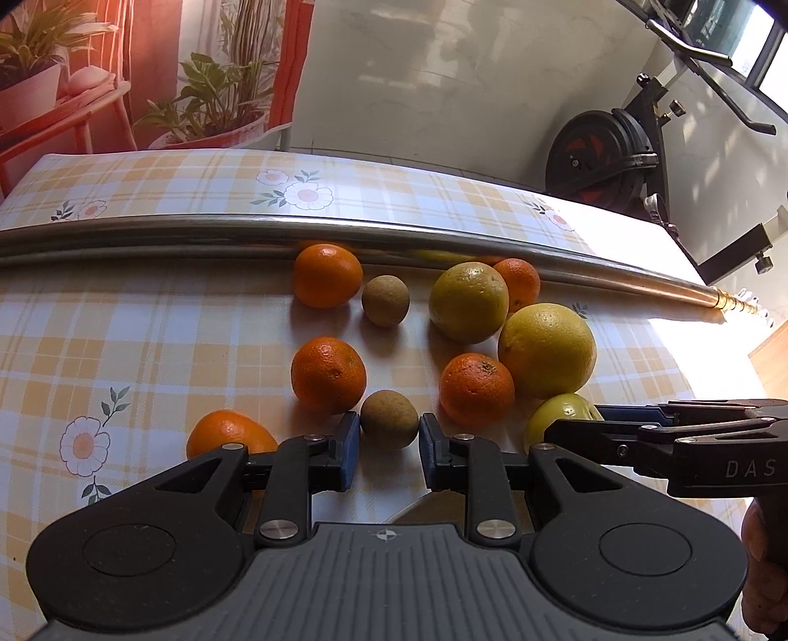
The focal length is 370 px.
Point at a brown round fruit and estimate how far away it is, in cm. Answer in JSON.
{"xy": [384, 299], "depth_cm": 20.0}
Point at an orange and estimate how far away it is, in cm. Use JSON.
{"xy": [326, 370], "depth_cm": 15.3}
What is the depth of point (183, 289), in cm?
19.1
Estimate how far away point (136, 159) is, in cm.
25.8
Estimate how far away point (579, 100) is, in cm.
110.8
